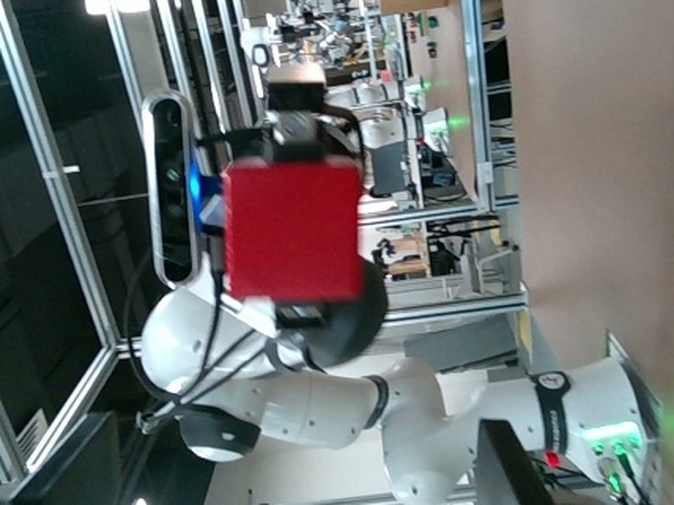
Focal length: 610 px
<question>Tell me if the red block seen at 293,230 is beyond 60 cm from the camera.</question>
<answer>No</answer>
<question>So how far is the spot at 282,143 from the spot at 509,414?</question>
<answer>Approximately 74.6 cm</answer>
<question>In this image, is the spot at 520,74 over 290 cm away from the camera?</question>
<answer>No</answer>
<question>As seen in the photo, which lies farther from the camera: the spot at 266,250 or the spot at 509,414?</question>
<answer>The spot at 509,414</answer>
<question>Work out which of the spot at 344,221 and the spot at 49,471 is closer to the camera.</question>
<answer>The spot at 49,471</answer>
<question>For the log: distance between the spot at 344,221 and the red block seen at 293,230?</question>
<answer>Approximately 2.4 cm</answer>
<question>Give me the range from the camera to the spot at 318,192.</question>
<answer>Approximately 28.7 cm</answer>
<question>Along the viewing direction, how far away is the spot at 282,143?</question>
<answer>Approximately 32.6 cm</answer>
